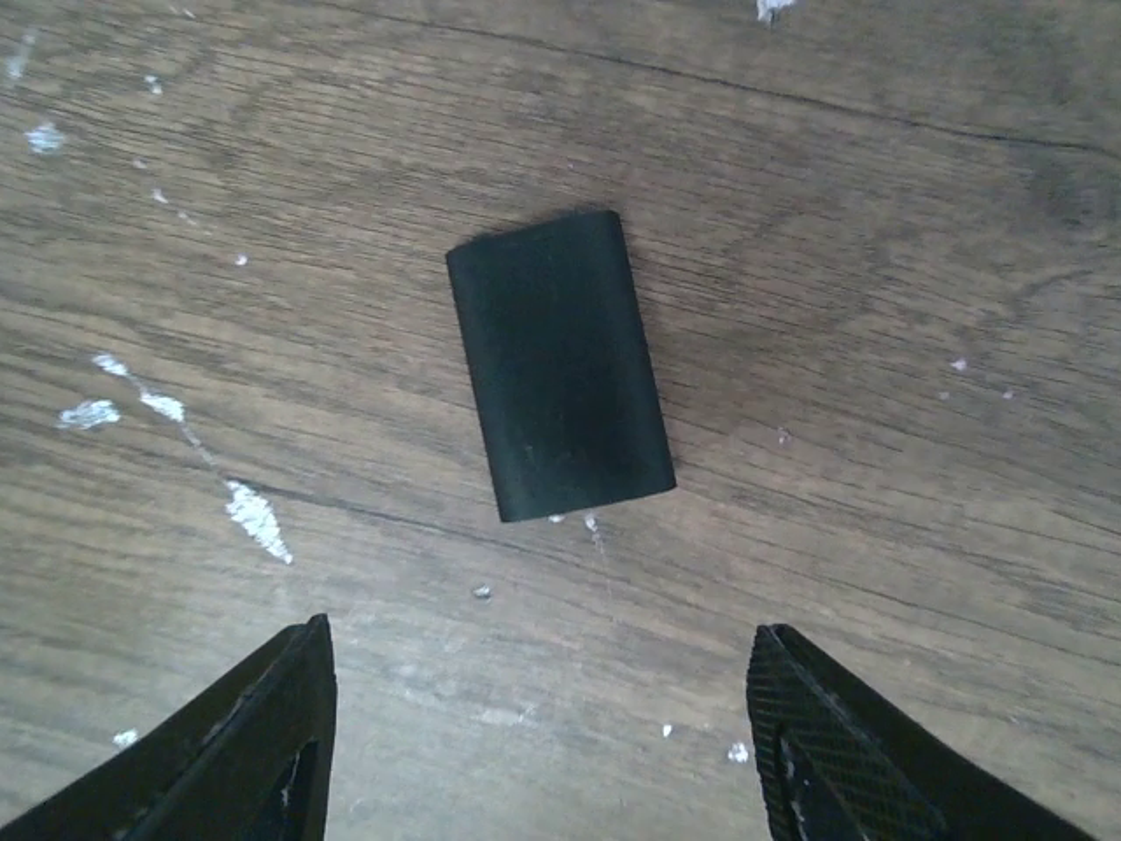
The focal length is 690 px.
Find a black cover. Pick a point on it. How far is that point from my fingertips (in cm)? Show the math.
Where the fingertips would meet: pixel (568, 667), depth ≈ 9.5 cm
Black cover: pixel (554, 340), depth ≈ 14.6 cm
Forward = object depth - fingertip depth = 14.6 - 9.5 = 5.1 cm
Right of the fingertips ≈ -0.2 cm
Down from the fingertips ≈ -5.1 cm
Straight-line distance = √(forward² + right² + down²) = √(5.1² + (-0.2)² + (-5.1)²) = 7.2 cm
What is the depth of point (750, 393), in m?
0.151
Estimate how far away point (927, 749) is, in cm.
6.1
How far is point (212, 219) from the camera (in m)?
0.161
